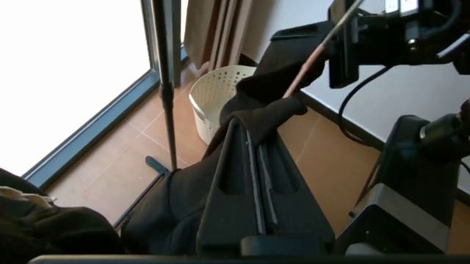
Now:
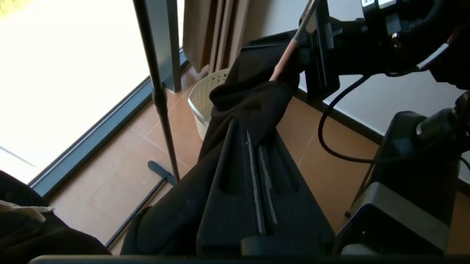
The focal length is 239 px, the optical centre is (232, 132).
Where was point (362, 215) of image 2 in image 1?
[366, 215]
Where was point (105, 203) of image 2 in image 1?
[101, 197]
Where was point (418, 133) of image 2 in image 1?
[422, 137]
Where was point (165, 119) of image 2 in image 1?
[170, 114]
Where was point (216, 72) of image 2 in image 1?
[217, 70]
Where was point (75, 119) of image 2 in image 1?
[72, 111]
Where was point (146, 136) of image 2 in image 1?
[144, 131]
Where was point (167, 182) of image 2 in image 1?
[164, 179]
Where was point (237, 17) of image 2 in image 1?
[241, 15]
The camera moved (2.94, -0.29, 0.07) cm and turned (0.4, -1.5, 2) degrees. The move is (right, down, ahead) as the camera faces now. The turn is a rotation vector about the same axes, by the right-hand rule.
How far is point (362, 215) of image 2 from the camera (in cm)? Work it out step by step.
Same point in image 1: (366, 215)
Lens distortion: small
With the camera's turn undone = (366, 215) rotated by (-0.4, 1.5, -2) degrees = (378, 213)
Shift in x = 378 - 362 = 16 px
Pixels from centre = 378 - 232 = 146 px
Depth = (focal length * move right - pixels from centre * move ahead) / shift = (239 * 2.94 - 146 * 0.07) / 16 = (702.66 - 10.22) / 16 = 692.44 / 16 = 43.3 cm
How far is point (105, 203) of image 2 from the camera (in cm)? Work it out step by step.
Same point in image 1: (101, 197)
Lens distortion: small
With the camera's turn undone = (101, 197) rotated by (-0.4, 1.5, -2) degrees = (111, 202)
Shift in x = 111 - 105 = 6 px, too small to triangulate
Depth ≈ 117.9 cm
